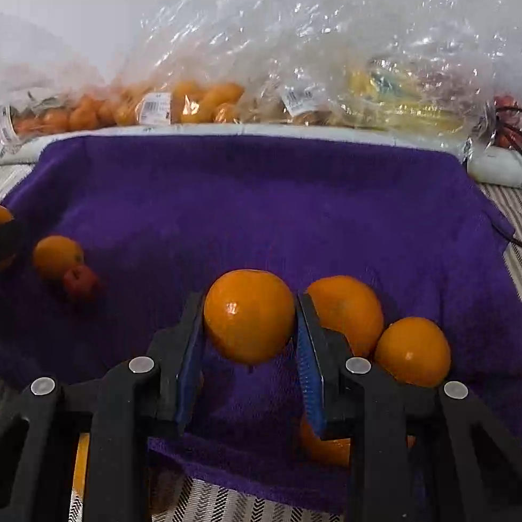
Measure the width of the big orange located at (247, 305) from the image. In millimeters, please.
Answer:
Best guess: 29 millimeters.
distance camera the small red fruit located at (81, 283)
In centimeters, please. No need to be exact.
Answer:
Roughly 17 centimeters.
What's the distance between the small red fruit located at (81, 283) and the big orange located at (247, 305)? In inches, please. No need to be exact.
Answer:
That's roughly 5 inches.
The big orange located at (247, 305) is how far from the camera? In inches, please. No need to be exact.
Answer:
4 inches.
